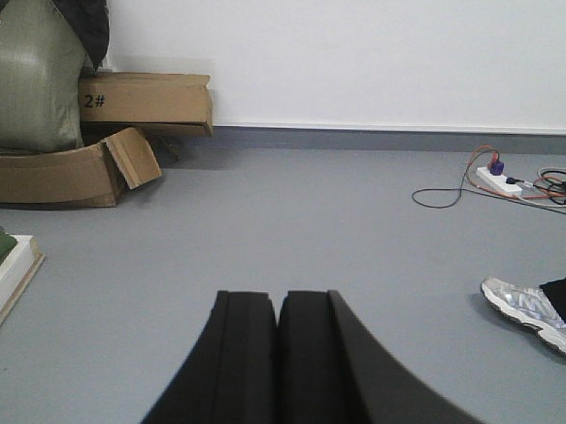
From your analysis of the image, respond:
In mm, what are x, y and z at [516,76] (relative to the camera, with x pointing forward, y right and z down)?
(2100, 1009, -591)

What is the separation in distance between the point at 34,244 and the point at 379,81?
1.513m

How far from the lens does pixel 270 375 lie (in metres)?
0.100

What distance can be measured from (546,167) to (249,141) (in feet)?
4.469

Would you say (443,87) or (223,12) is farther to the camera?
(443,87)

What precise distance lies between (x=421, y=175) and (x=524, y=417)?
1.186 m

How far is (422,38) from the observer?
200.3cm

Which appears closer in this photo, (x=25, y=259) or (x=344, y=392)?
(x=344, y=392)

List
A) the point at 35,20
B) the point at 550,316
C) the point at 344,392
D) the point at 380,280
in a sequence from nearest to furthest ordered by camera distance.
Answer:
the point at 344,392
the point at 550,316
the point at 380,280
the point at 35,20

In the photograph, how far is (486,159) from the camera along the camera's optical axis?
7.400 feet

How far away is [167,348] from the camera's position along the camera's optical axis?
4.165ft

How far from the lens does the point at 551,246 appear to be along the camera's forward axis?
1701 mm

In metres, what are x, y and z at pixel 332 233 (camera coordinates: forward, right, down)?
(1.736, 0.178, 0.077)

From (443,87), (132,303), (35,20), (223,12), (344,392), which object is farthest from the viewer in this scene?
(443,87)

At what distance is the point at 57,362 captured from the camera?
1228mm

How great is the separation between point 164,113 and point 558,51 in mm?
1654

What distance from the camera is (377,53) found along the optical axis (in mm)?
2048

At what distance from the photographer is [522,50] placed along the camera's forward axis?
2.032 metres

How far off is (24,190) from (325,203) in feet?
3.675

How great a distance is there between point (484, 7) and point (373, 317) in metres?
1.358

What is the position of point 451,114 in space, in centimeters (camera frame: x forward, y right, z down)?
(221.8, 77.5, -45.2)

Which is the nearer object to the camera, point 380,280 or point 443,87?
point 380,280

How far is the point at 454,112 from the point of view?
2211 mm
